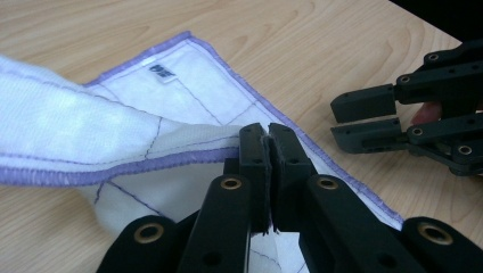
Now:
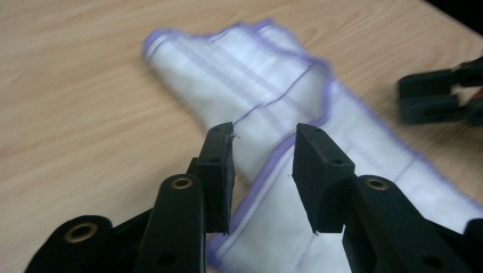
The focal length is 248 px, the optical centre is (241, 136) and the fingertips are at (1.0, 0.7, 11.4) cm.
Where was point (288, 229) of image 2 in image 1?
out of view
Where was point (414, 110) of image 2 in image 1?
[350, 140]
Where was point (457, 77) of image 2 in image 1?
[395, 95]
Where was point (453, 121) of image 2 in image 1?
[395, 148]
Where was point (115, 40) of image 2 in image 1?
out of view
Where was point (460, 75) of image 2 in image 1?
[399, 92]
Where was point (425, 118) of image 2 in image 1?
[364, 149]
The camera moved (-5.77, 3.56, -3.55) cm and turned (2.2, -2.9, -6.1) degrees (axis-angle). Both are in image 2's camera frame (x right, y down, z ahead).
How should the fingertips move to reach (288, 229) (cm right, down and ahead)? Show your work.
Same point in image 1: out of view, so can't triangulate
Depth by eye ≈ 15.3 cm
Right of the camera = (x - centre x) × depth / focal length = (288 - 241) × 15.3 / 248 = 2.9 cm
Down from the camera = (y - centre y) × depth / focal length = (229 - 136) × 15.3 / 248 = 5.7 cm
Offset = (right, down, depth) - fingertips = (2.9, 5.7, 15.3) - (1.0, 0.7, 11.4) = (1.9, 5.0, 3.9) cm
Between the fingers? no
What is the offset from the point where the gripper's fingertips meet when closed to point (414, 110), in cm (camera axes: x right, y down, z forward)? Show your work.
Same point in image 1: (350, 140)
Lens distortion: small
With the camera's turn undone = (350, 140) rotated by (-2.2, 2.9, 6.1) degrees = (364, 162)
Parallax in y = 162 - 110 = 52 px
Pixels from centre = 162 - 136 = 26 px
Depth = (focal length × move down - pixels from centre × move ahead) / parallax = (248 × 3.56 - 26 × (-3.55)) / 52 = (882.88 - (-92.3)) / 52 = 975.18 / 52 = 18.8 cm
Right of the camera = (x - centre x) × depth / focal length = (414 - 241) × 18.8 / 248 = 13.1 cm
Down from the camera = (y - centre y) × depth / focal length = (110 - 136) × 18.8 / 248 = -2.0 cm
Offset = (right, down, depth) - fingertips = (13.1, -2.0, 18.8) - (1.0, 0.7, 11.4) = (12.1, -2.7, 7.4) cm
Between the fingers? no
